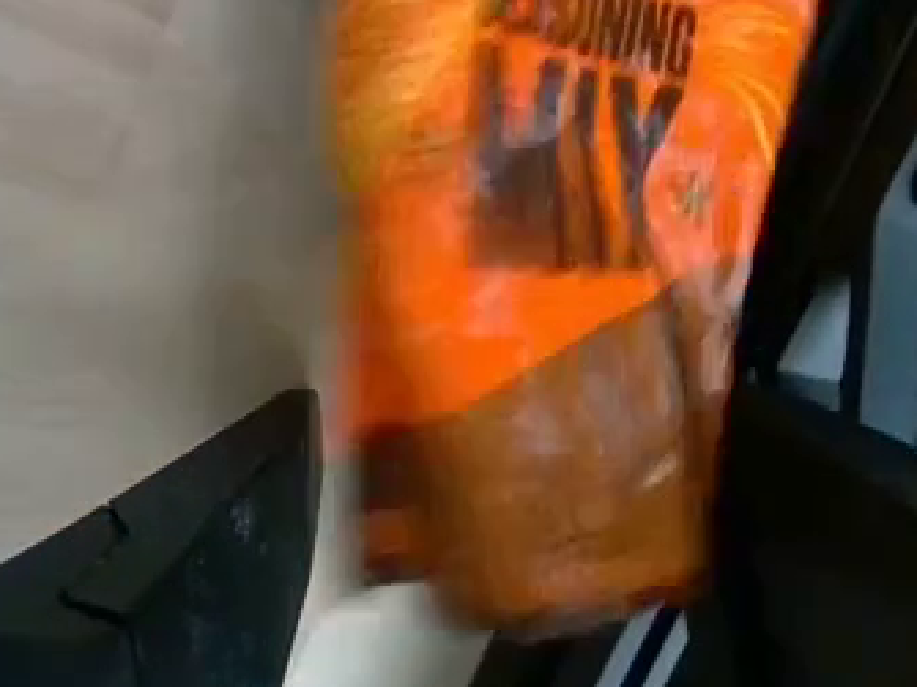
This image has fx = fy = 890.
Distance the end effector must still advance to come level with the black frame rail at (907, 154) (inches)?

0.9

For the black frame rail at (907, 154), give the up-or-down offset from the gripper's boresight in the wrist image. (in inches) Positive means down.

-1.2

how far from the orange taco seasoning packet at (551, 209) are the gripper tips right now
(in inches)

1.4

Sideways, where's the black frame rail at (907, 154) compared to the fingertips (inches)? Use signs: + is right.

+2.0

